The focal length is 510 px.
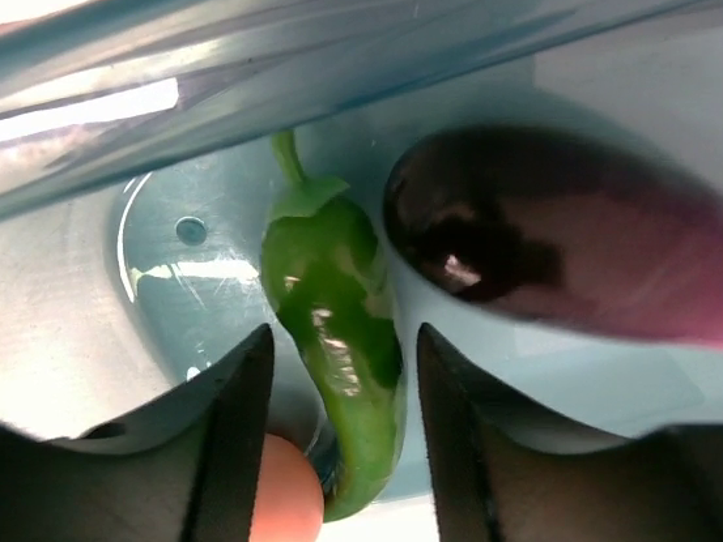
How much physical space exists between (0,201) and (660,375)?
0.788 ft

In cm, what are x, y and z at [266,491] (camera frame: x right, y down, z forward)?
(-3.2, 7.3, 16.7)

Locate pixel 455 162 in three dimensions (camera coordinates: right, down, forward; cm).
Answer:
(2.2, -2.6, 12.2)

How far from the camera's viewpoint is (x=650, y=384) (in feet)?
0.691

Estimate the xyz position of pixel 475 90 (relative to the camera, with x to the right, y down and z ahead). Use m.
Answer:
(0.029, -0.047, 0.132)

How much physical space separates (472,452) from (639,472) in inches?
1.48

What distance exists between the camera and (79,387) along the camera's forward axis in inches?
7.06

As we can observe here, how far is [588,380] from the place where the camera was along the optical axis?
0.674ft

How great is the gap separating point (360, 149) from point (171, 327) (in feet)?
0.286

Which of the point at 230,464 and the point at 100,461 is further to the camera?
the point at 230,464

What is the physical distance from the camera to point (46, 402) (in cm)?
18.2

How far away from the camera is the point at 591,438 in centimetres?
4.0

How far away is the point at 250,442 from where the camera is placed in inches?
4.11

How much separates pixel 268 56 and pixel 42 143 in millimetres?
64

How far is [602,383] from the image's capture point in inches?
8.16

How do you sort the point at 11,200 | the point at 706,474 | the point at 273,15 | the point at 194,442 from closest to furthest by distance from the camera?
the point at 706,474
the point at 194,442
the point at 273,15
the point at 11,200

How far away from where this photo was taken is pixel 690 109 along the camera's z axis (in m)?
0.142

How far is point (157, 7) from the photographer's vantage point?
113 millimetres

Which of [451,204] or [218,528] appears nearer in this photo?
[218,528]

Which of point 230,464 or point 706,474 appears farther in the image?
point 230,464

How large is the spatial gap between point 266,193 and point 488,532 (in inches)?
4.11

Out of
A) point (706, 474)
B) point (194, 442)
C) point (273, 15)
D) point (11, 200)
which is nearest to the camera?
point (706, 474)
